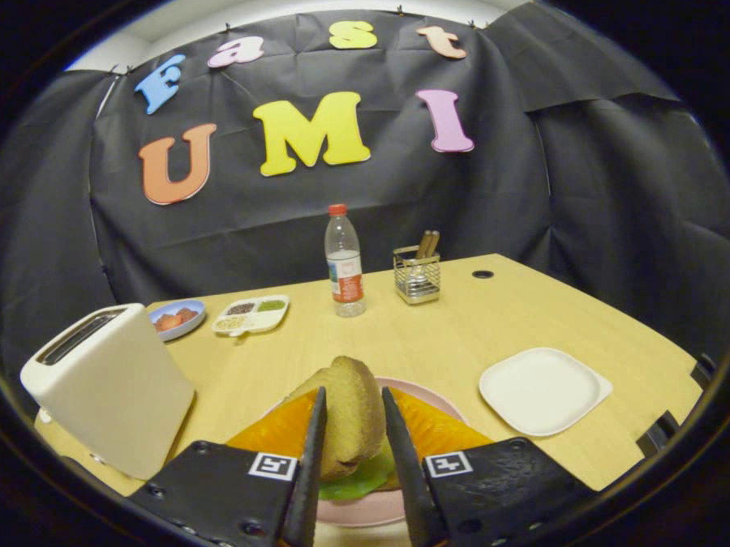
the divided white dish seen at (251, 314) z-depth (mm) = 520
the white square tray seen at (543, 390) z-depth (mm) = 210
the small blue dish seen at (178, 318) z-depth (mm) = 487
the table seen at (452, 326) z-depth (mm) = 405
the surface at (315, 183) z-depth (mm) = 769
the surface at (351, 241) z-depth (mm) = 464
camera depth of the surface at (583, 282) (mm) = 748
